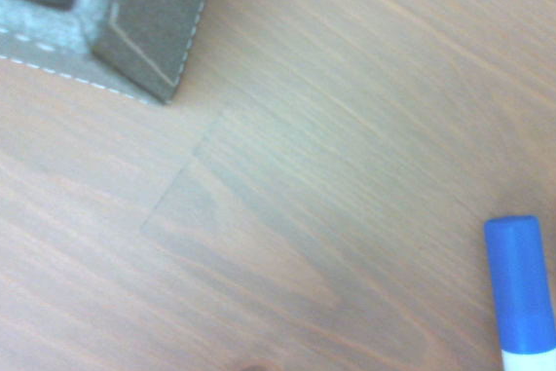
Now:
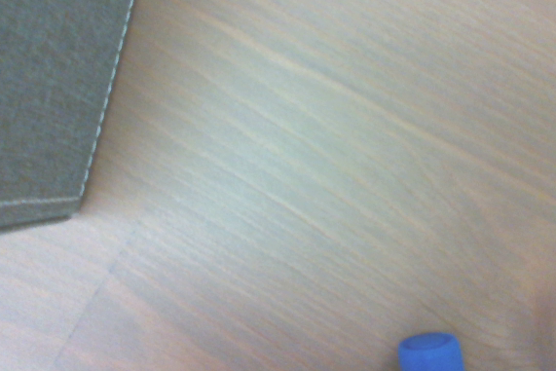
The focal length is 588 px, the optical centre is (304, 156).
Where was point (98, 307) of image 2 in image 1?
[182, 183]
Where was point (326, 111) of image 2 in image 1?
[385, 28]
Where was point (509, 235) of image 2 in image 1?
[535, 145]
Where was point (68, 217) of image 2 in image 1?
[164, 103]
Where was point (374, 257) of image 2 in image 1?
[418, 157]
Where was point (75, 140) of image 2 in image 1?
[180, 30]
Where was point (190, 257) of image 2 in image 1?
[261, 146]
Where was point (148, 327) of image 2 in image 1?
[223, 203]
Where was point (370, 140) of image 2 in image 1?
[421, 56]
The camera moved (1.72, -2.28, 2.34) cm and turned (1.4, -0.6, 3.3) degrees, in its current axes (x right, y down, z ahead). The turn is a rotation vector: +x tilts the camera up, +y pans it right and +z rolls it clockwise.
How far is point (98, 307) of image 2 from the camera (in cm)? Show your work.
Match in image 1: (182, 183)
Lens distortion: small
Corrected for the turn = (182, 183) rotated by (-1.4, 0.6, -3.3) degrees = (190, 204)
Disparity in y = 204 - 307 = -103 px
Pixels from centre = 204 - 156 = 48 px
Depth = (focal length × move down - pixels from centre × move ahead) / disparity = (588 × (-2.28) - 48 × 2.34) / (-103) = (-1340.64 - 112.32) / (-103) = -1452.96 / (-103) = 14.1 cm
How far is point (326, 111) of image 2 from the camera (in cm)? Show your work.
Match in image 1: (385, 28)
Lens distortion: small
Corrected for the turn = (385, 28) rotated by (-1.4, 0.6, -3.3) degrees = (384, 38)
Disparity in y = 38 - 111 = -73 px
Pixels from centre = 38 - 156 = -118 px
Depth = (focal length × move down - pixels from centre × move ahead) / disparity = (588 × (-2.28) - (-118) × 2.34) / (-73) = (-1340.64 - (-276.12)) / (-73) = -1064.52 / (-73) = 14.6 cm
